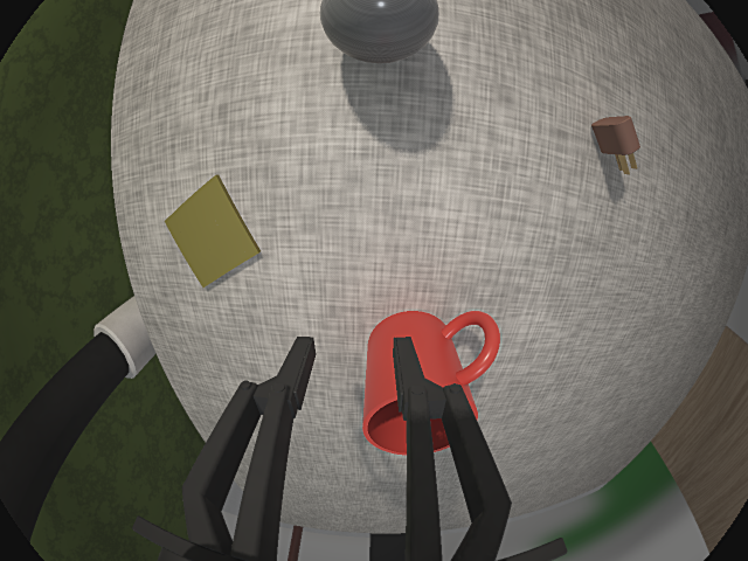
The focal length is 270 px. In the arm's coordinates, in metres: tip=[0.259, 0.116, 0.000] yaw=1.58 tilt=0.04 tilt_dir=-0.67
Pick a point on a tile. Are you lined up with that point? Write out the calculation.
Tile: at (212, 233)
Going straight down, the gripper lands at: (361, 287)
Error right in the image ≈ -0.117 m
Error up in the image ≈ 0.048 m
Image right, in the arm's axes = (cos(yaw), sin(yaw)) = (cos(1.58), sin(1.58)) = (-0.009, 1.000)
Image up, in the arm's axes = (-sin(yaw), cos(yaw)) = (-1.000, -0.009)
Move = error right × image right + error up × image up = -0.117 × (-0.009, 1.000) + 0.048 × (-1.000, -0.009) = (-0.047, -0.117) m
Target = tip + move = (0.259, 0.116) + (-0.047, -0.117) = (0.212, -0.001) m
Length of the move = √((-0.047)² + (-0.117)²) = 0.126 m
Lined up (within 0.02 m)? 0.126 ≥ 0.02, so no
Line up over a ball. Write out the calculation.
Ball: at (379, 27)
Going straight down, the gripper lands at: (361, 287)
Error right in the image ≈ 0.013 m
Error up in the image ≈ 0.161 m
Image right, in the arm's axes = (cos(yaw), sin(yaw)) = (cos(1.58), sin(1.58)) = (-0.009, 1.000)
Image up, in the arm's axes = (-sin(yaw), cos(yaw)) = (-1.000, -0.009)
Move = error right × image right + error up × image up = 0.013 × (-0.009, 1.000) + 0.161 × (-1.000, -0.009) = (-0.161, 0.012) m
Target = tip + move = (0.259, 0.116) + (-0.161, 0.012) = (0.098, 0.128) m
Length of the move = √((-0.161)² + 0.012²) = 0.161 m
Lined up before the move (within 0.02 m)? 0.161 ≥ 0.02, so no
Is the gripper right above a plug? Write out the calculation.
Plug: at (617, 139)
Going straight down, the gripper lands at: (361, 287)
Error right in the image ≈ 0.188 m
Error up in the image ≈ 0.133 m
Image right, in the arm's axes = (cos(yaw), sin(yaw)) = (cos(1.58), sin(1.58)) = (-0.009, 1.000)
Image up, in the arm's axes = (-sin(yaw), cos(yaw)) = (-1.000, -0.009)
Move = error right × image right + error up × image up = 0.188 × (-0.009, 1.000) + 0.133 × (-1.000, -0.009) = (-0.135, 0.187) m
Target = tip + move = (0.259, 0.116) + (-0.135, 0.187) = (0.124, 0.303) m
Length of the move = √((-0.135)² + 0.187²) = 0.231 m
Lined up (within 0.02 m)? 0.231 ≥ 0.02, so no
